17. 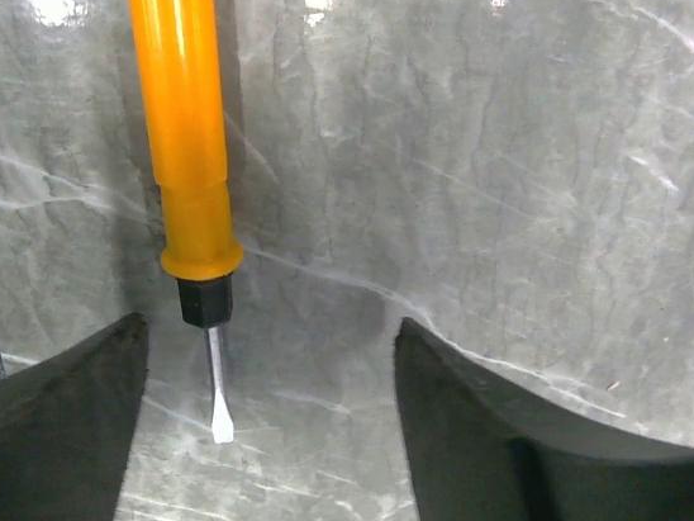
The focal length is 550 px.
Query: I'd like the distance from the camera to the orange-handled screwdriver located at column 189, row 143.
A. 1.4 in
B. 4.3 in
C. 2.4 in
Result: B
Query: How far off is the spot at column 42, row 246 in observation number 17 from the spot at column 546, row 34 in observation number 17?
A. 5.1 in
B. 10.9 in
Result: A
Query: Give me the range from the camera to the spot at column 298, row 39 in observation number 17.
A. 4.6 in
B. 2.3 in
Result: A
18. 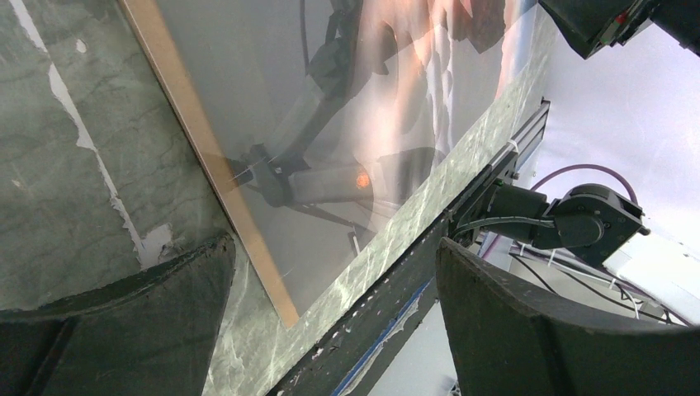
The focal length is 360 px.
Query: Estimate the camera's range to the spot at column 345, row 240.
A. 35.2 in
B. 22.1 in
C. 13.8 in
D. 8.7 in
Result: D
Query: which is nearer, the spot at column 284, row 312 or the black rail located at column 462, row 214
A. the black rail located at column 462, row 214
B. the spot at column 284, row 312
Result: B
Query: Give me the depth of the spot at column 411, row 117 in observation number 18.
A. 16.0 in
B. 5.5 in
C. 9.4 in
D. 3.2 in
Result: C
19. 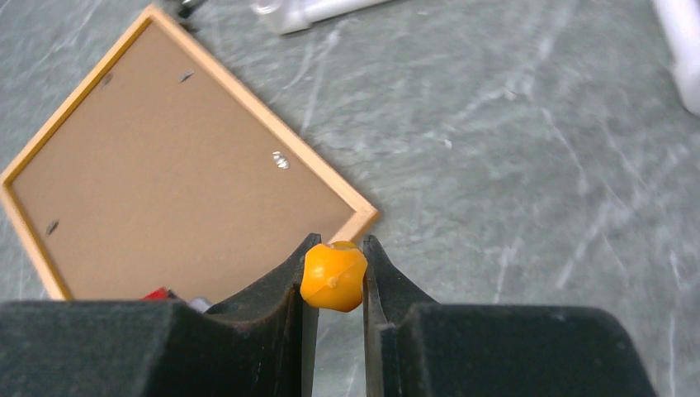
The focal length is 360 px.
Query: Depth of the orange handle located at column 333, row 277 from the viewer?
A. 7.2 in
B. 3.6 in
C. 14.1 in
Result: B
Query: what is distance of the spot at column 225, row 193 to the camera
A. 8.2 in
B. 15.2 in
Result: B
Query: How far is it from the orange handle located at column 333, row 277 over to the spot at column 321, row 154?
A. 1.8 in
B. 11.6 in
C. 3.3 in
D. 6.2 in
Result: B
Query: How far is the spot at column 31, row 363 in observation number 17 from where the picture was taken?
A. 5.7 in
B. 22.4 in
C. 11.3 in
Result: A
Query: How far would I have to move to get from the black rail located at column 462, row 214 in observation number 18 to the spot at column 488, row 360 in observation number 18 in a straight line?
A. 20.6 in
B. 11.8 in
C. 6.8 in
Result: B
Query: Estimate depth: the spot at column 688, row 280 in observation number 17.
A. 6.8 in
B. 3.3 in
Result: A
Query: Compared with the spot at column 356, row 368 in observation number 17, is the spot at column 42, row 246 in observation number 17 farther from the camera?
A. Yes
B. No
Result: B
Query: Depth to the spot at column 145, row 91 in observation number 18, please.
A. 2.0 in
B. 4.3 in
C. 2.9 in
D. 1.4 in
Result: B
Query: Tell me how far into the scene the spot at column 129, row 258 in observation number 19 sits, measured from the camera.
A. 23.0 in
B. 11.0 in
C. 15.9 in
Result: C
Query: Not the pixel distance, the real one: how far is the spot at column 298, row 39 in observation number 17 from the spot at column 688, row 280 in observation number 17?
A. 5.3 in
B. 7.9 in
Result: A
